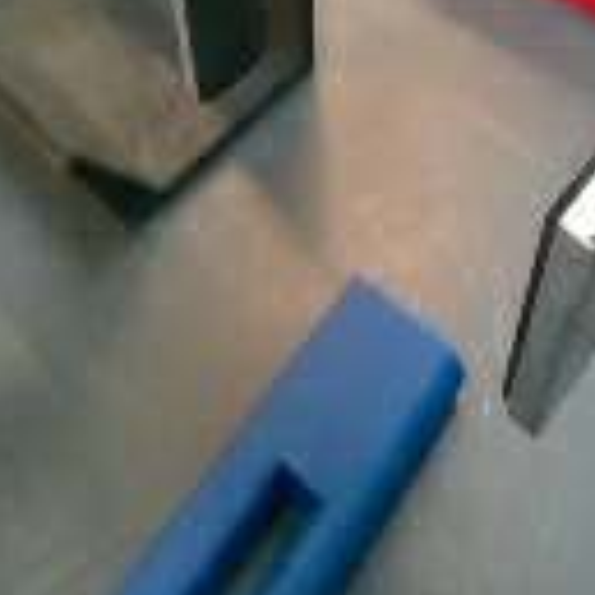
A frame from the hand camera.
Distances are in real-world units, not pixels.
Euclidean distance the spot at (560, 592) to the spot at (265, 320) - 10.4 cm
the spot at (389, 200) vs the spot at (237, 417) farther - the spot at (389, 200)
more remote of the spot at (25, 219) and the spot at (34, 569) - the spot at (25, 219)
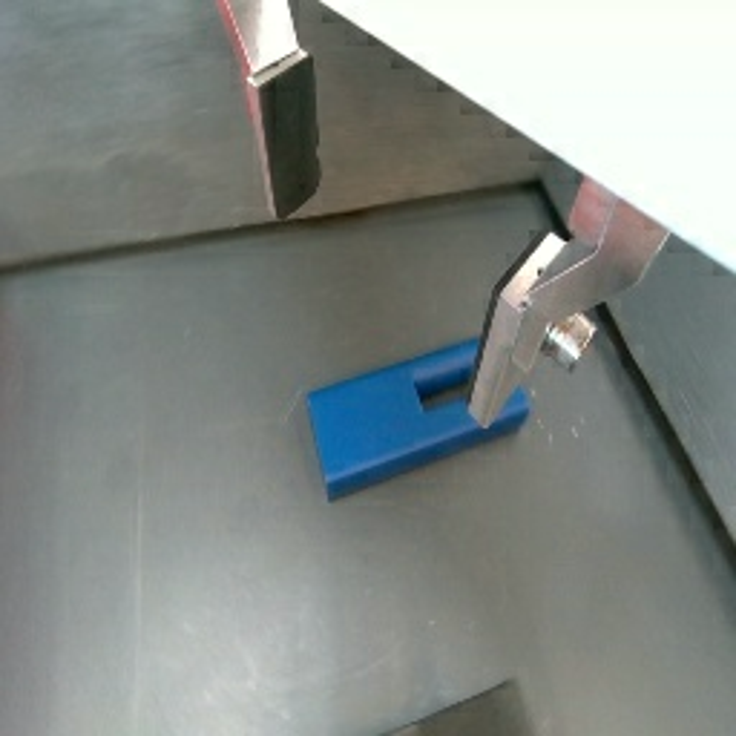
Euclidean distance the spot at (541, 429) to the spot at (265, 136) - 16.5 cm
the spot at (280, 452) vs the spot at (265, 136) farther - the spot at (280, 452)
more remote of the spot at (314, 625) and the spot at (541, 429) - the spot at (541, 429)
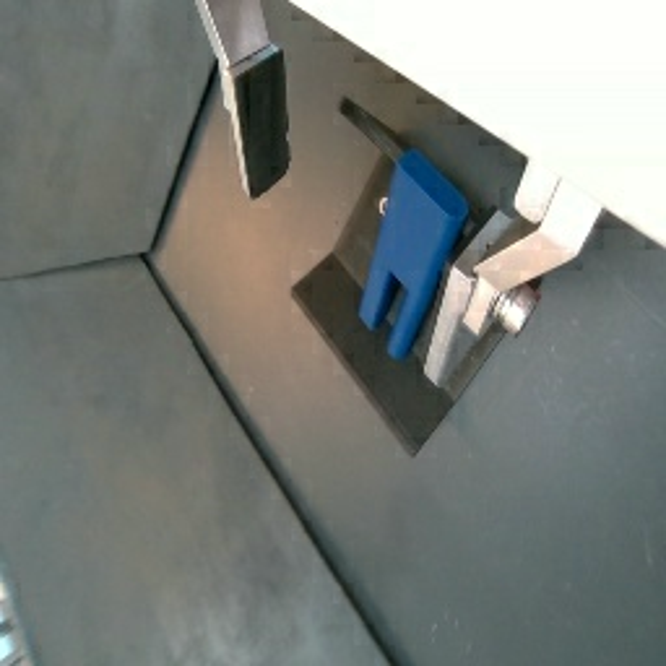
Euclidean distance the spot at (347, 438) to the spot at (329, 565) - 8.4 cm
the spot at (347, 438) vs the spot at (459, 196) farther - the spot at (347, 438)
more remote of the spot at (329, 565) and the spot at (440, 446) - the spot at (329, 565)
